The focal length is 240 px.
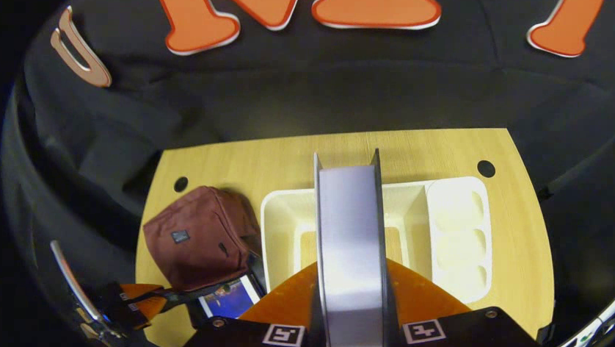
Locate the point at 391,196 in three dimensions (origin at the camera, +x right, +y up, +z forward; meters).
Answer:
(0.132, -0.043, 0.355)

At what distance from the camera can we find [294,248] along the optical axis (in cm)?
47.1

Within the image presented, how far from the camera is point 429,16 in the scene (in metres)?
0.189

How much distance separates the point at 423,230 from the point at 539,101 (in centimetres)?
43.3

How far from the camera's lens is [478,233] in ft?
0.895

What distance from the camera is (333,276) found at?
11.7 cm

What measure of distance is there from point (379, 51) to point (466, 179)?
0.810 ft

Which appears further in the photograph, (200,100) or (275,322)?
(200,100)

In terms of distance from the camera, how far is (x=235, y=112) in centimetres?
47.9

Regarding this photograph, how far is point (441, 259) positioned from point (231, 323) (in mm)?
313

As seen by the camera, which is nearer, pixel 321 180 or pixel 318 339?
pixel 318 339

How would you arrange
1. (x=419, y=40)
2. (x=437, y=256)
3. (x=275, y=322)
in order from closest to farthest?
1. (x=275, y=322)
2. (x=419, y=40)
3. (x=437, y=256)

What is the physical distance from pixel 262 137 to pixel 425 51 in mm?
473

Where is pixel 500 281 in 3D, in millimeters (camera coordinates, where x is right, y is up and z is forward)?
(399, -277, 327)

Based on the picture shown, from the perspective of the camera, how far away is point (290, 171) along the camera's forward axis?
58.1 centimetres

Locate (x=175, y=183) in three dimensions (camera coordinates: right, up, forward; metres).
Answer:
(-0.406, -0.036, 0.635)

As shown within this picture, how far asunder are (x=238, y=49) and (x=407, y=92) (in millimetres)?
291

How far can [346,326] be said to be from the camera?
0.334 ft

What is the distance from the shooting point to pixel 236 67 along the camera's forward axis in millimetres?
319

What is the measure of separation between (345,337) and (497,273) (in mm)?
475

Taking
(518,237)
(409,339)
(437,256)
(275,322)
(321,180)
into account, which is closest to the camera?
(409,339)

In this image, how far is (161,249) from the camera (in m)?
0.443

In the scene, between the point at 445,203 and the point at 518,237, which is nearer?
the point at 445,203
